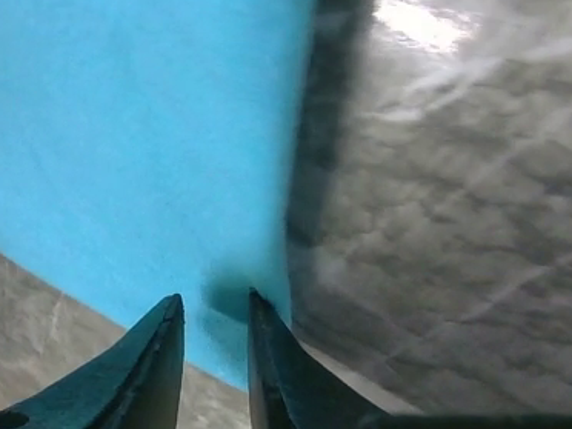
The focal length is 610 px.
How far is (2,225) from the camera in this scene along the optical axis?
20.4cm

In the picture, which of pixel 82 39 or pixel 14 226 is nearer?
pixel 82 39

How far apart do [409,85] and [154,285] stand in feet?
0.313

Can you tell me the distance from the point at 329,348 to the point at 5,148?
11.4 centimetres

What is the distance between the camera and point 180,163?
0.137 m

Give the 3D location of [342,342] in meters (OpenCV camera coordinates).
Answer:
(0.013, 0.030, 0.142)

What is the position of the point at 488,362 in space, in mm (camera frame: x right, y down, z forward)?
(40, 29, 121)

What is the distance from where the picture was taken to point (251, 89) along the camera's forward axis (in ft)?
0.383

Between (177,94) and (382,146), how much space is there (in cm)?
4.5

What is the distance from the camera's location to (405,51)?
0.102 metres

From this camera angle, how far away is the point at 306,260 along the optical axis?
13.6 cm

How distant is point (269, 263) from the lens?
13.8cm

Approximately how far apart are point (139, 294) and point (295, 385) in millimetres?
96

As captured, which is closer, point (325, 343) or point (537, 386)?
point (537, 386)

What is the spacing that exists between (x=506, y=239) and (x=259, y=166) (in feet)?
0.161

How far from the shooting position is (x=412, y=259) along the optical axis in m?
0.120

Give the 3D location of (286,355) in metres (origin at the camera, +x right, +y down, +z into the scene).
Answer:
(0.000, 0.024, 0.103)

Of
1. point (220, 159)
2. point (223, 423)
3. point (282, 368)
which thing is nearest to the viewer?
point (282, 368)

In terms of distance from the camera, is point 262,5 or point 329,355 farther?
point 329,355

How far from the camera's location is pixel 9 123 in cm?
16.9

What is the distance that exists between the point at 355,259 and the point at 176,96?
51 millimetres

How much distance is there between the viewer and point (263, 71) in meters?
0.114

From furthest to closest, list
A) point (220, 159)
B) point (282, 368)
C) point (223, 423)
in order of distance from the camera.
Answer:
point (223, 423) > point (220, 159) > point (282, 368)
